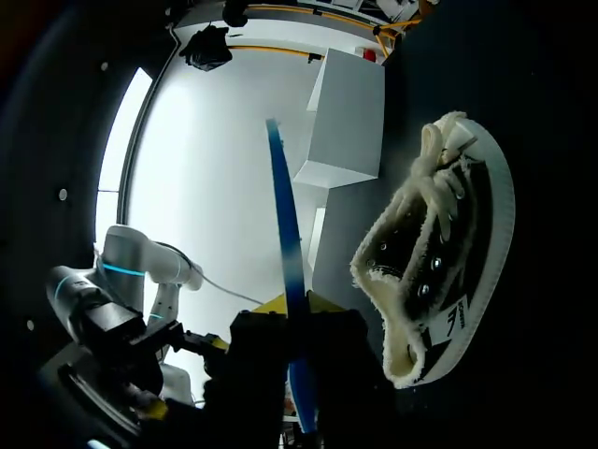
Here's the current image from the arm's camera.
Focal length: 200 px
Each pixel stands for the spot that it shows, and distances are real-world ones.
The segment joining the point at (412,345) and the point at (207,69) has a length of 165.4 centimetres.
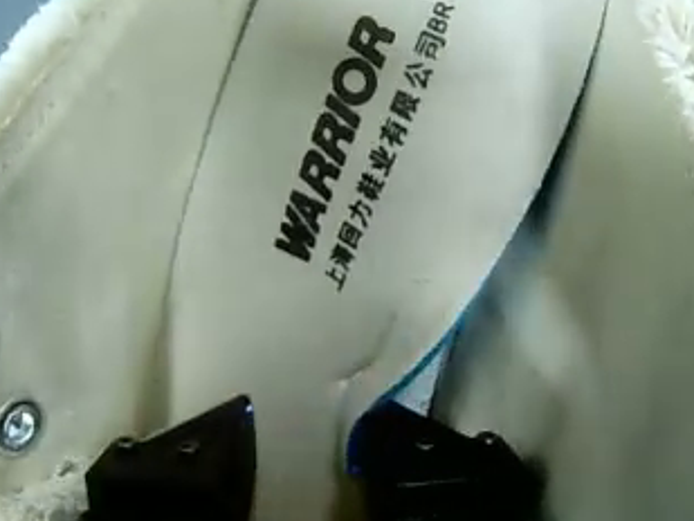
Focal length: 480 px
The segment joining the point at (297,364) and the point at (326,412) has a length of 1.3 centimetres.
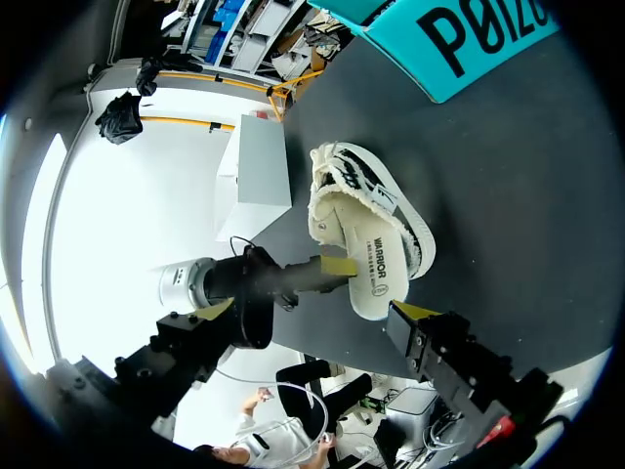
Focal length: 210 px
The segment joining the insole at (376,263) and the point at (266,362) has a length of 180.5 centimetres.
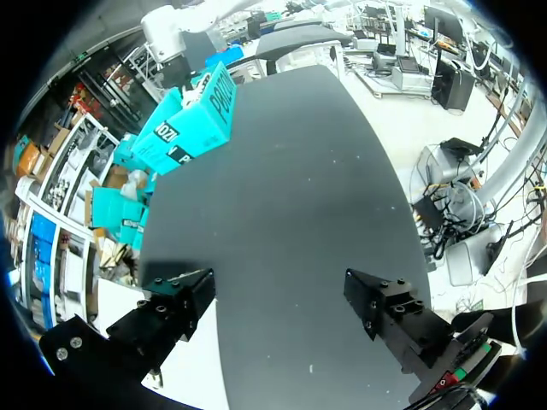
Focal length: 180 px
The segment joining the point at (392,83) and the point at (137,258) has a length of 317.0 centimetres.
